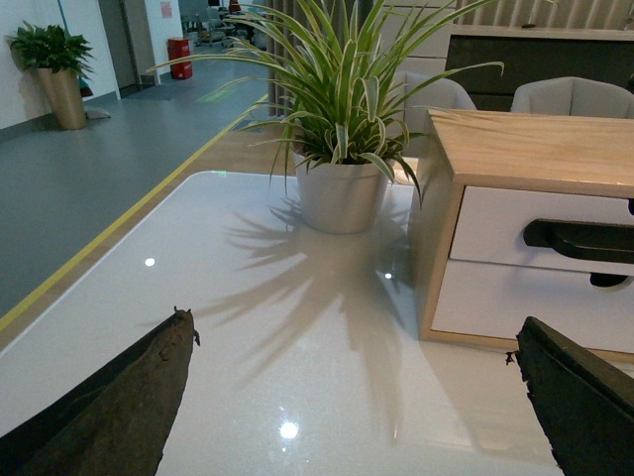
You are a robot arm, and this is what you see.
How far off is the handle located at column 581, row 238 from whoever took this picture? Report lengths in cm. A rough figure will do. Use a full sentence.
The range from the camera to the handle located at column 581, row 238 is 35 centimeters.

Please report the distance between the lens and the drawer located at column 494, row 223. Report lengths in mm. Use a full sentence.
Seen from the camera, the drawer located at column 494, row 223 lies at a depth of 375 millimeters.

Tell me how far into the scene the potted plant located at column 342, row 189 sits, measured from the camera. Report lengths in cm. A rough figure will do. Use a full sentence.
The potted plant located at column 342, row 189 sits 62 centimeters from the camera.

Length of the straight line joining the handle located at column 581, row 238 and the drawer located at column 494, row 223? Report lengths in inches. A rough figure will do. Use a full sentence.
From the handle located at column 581, row 238 to the drawer located at column 494, row 223 it is 3 inches.

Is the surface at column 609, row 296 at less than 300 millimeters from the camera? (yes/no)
no

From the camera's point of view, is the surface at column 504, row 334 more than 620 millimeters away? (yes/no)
no

